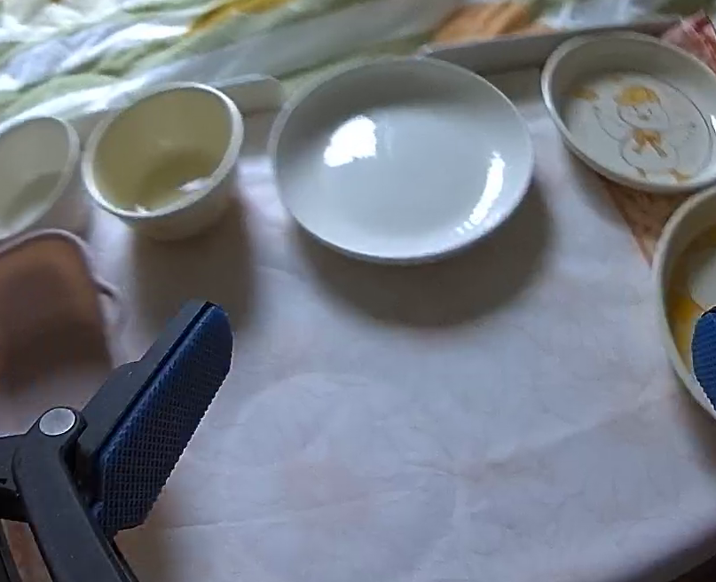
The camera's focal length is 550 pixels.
Estimate the distance from the camera to the point at <279, 490>. (Unit: centimeters) Format: JSON

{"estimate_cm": 28.6}

Which lies at a shorter distance from the camera: the point at <302, 347> or the point at <350, 522>? Format: JSON

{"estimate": "point at <350, 522>"}

what depth is the point at <310, 399> at
(Unit: centimeters) Format: JSON

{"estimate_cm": 31.0}

What is the distance between the point at <302, 347> and the point at <593, 17>, measured point to point (centimeters)? Format: JSON

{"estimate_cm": 69.3}

depth from camera for the point at <515, 56>
(Unit: centimeters) Format: JSON

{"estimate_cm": 41.1}

The point at <375, 515> closer than the point at <593, 17>? Format: JSON

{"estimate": true}

